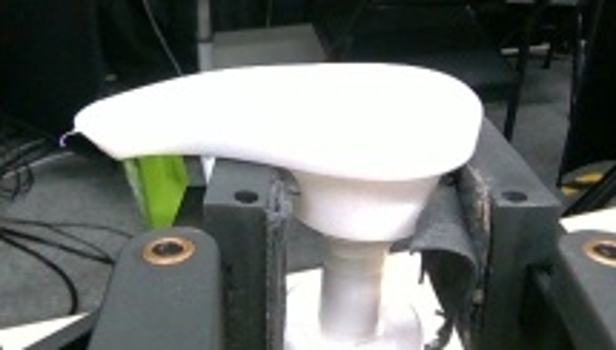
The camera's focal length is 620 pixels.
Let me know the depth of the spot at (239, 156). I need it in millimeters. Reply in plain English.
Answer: From where the picture was taken, the spot at (239, 156) is about 94 mm away.
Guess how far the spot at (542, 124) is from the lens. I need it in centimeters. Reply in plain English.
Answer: The spot at (542, 124) appears at a camera distance of 206 cm.
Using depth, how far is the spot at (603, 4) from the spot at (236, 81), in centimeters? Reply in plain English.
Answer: The straight-line distance between the spot at (603, 4) and the spot at (236, 81) is 138 cm.
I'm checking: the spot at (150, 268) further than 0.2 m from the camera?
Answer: no
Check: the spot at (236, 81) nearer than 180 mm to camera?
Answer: yes
